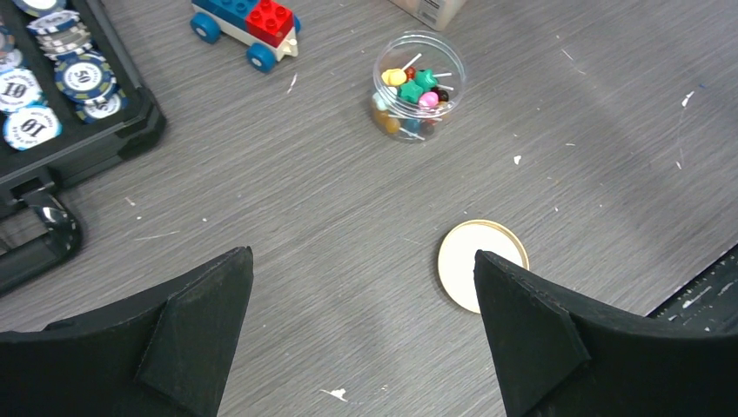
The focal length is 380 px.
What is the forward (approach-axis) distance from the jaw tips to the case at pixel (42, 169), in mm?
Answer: To be level with the case at pixel (42, 169), the gripper must still advance 121 millimetres.
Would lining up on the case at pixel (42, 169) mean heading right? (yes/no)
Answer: No.
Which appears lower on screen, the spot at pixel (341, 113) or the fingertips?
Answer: In the picture, the fingertips appear lower than the spot at pixel (341, 113).
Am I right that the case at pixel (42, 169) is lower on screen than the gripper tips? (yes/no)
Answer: No.
